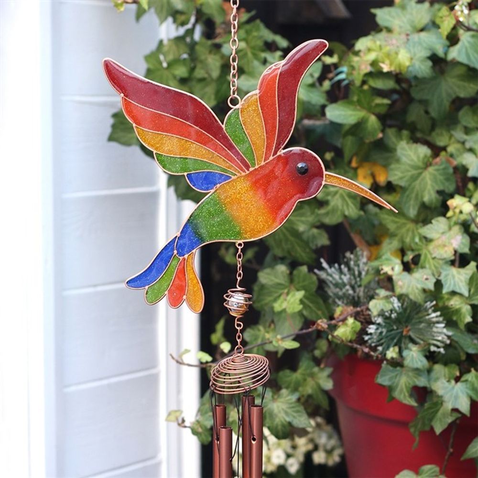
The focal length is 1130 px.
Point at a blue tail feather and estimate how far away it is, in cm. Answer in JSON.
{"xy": [154, 267], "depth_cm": 71.2}
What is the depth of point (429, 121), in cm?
90.7
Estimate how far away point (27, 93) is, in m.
0.853
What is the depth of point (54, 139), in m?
0.878
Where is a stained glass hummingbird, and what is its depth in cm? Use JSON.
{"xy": [225, 166], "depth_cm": 70.0}
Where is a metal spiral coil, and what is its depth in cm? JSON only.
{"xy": [239, 374], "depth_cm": 70.4}
